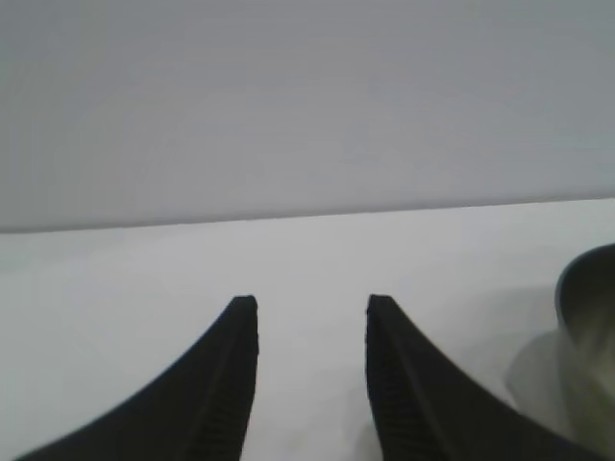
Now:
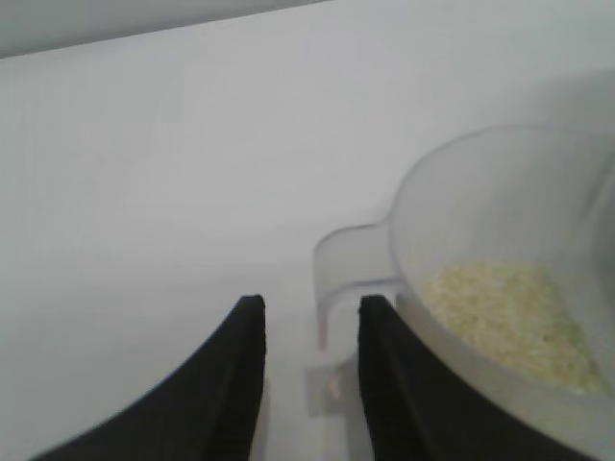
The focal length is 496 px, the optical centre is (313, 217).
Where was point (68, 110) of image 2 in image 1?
[174, 273]
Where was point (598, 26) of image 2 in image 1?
[525, 253]
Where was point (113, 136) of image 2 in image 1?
[207, 295]
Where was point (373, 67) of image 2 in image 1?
[378, 265]
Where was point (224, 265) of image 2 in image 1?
[285, 390]
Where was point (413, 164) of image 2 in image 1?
hidden
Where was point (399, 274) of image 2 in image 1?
hidden
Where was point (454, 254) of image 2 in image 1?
hidden
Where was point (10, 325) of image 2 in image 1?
hidden
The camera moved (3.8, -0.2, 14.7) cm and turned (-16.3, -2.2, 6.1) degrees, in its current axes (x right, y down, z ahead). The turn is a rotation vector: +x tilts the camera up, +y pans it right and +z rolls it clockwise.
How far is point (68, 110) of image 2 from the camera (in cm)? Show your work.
In image 1: (174, 273)
Lens distortion: small
Without the rotation = (174, 273) rotated by (16.3, 2.2, -6.1) degrees = (193, 145)
Disparity in x = 193 - 68 = 125 px
Pixels from centre = 193 - 313 = -120 px
Depth = (focal length * move right - pixels from centre * move ahead) / disparity = (496 * 3.8 - (-120) * 14.7) / 125 = (1884.8 - (-1764)) / 125 = 3648.8 / 125 = 29.2 cm
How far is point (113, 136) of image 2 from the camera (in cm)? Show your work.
In image 1: (207, 295)
Lens distortion: small
Without the rotation = (207, 295) rotated by (16.3, 2.2, -6.1) degrees = (229, 163)
Disparity in x = 229 - 113 = 116 px
Pixels from centre = 229 - 313 = -84 px
Depth = (focal length * move right - pixels from centre * move ahead) / disparity = (496 * 3.8 - (-84) * 14.7) / 116 = (1884.8 - (-1234.8)) / 116 = 3119.6 / 116 = 26.9 cm
